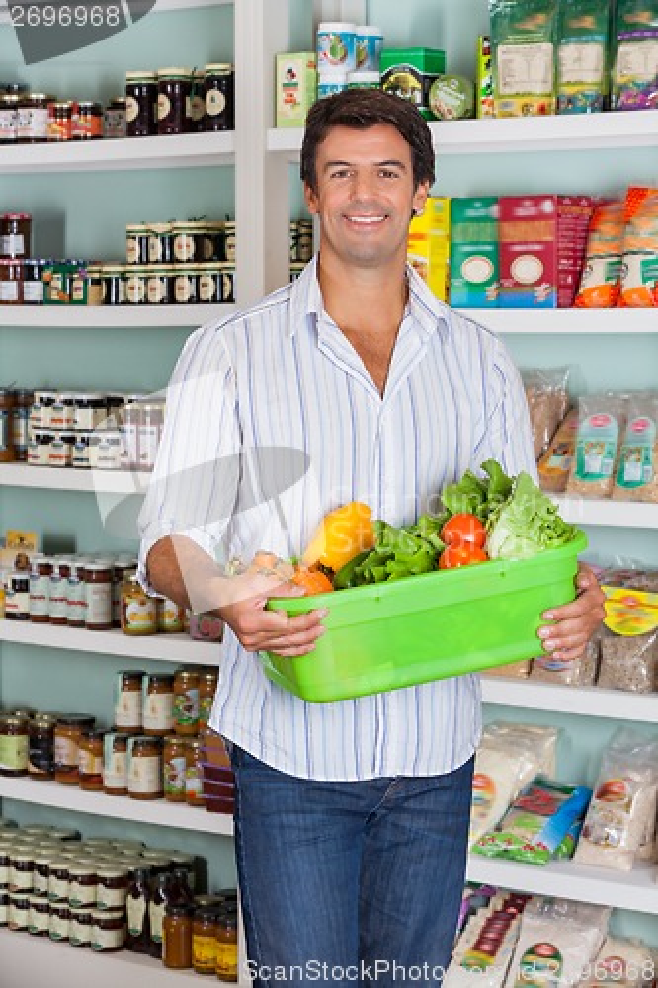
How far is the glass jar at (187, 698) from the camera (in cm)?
352.1
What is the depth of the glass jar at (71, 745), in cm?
370.1
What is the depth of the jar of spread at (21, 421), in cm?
369.9
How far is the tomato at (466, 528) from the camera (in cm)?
194.7
